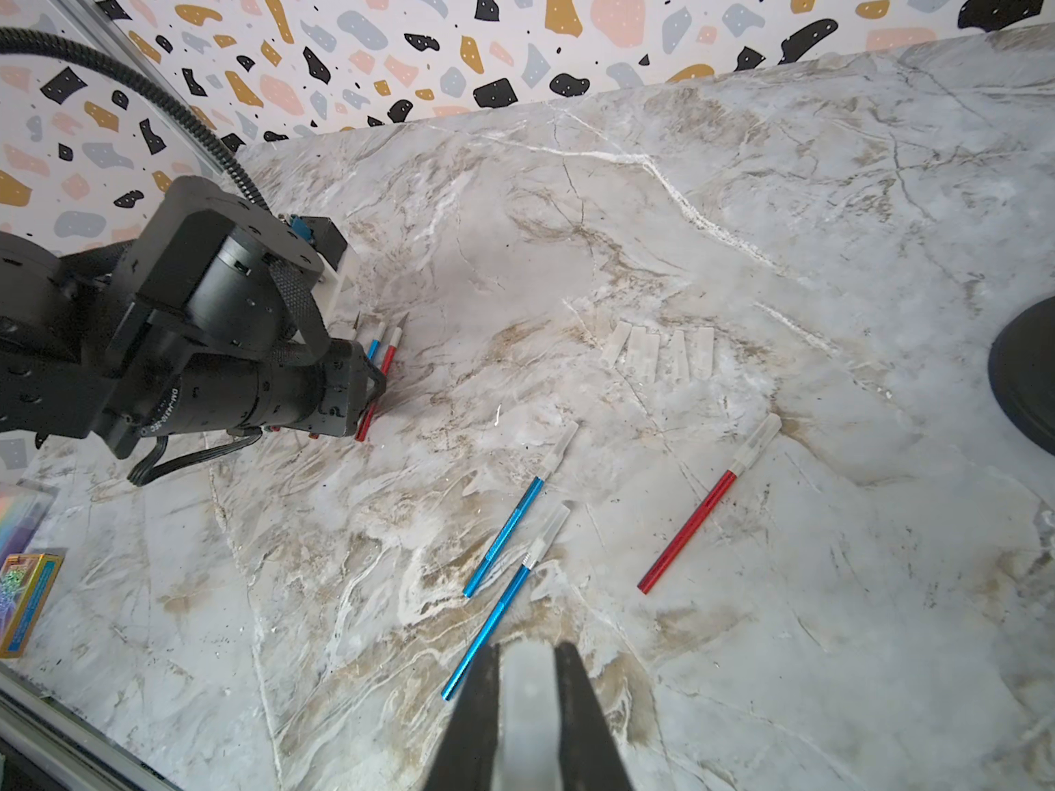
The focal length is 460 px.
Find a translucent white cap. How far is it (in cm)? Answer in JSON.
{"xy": [766, 431], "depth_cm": 30.6}
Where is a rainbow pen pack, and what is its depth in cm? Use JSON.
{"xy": [14, 511], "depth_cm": 52.0}
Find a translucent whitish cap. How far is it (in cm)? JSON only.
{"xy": [561, 511], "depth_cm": 32.8}
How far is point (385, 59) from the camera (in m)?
0.593
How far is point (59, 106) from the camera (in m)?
0.618
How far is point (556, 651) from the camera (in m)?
0.097
